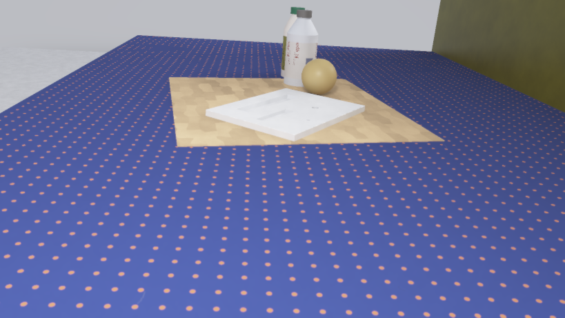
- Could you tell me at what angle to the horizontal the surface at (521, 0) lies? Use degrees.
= 90
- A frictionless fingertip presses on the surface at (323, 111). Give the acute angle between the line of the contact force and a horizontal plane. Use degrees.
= 90
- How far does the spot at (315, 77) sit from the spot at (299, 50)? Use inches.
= 3.8
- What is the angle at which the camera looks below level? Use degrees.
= 21
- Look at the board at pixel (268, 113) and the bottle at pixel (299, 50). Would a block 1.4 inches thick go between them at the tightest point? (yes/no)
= Yes.
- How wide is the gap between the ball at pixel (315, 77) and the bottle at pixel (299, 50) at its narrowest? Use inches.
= 1.0
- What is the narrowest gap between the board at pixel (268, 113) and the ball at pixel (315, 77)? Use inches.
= 0.6
